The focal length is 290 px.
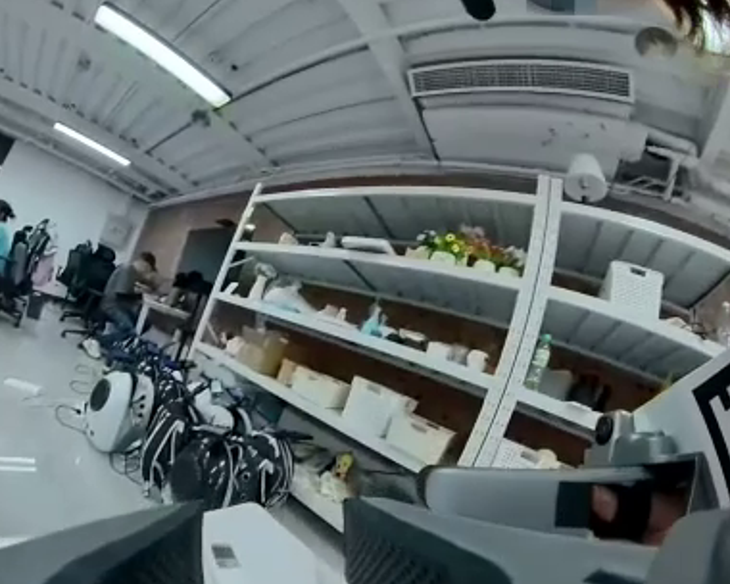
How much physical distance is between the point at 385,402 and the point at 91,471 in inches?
54.21

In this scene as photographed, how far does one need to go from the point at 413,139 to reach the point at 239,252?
181.5 centimetres

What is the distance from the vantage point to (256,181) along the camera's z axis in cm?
341.2

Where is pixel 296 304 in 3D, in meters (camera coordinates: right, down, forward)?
(-0.432, 0.073, 1.849)

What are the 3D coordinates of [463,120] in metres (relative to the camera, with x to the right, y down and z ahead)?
(0.679, -1.123, 1.897)

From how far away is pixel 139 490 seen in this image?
2.544ft

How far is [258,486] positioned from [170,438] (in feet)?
1.45

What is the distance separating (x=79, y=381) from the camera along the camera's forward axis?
136.6 centimetres

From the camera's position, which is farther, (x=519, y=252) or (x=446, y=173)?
(x=446, y=173)

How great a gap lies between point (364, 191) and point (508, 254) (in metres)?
0.89

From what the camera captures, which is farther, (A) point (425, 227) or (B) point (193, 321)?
(B) point (193, 321)

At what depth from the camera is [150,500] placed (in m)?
0.76

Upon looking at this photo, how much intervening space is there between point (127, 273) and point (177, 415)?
244.6 centimetres

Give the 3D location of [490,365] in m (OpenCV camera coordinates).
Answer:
(0.762, 0.407, 1.717)

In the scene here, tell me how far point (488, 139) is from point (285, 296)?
1.73 meters

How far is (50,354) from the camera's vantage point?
1.49 meters

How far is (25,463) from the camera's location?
0.48m

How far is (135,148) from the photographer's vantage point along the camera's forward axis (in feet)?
11.38

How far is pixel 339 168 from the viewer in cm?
278.0

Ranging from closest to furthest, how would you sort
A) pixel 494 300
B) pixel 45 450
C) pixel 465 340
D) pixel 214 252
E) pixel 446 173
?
pixel 45 450 → pixel 494 300 → pixel 465 340 → pixel 446 173 → pixel 214 252

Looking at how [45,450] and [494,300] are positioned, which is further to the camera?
[494,300]

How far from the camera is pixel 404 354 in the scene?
1315 mm

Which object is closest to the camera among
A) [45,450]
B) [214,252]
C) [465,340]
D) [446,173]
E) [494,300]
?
[45,450]
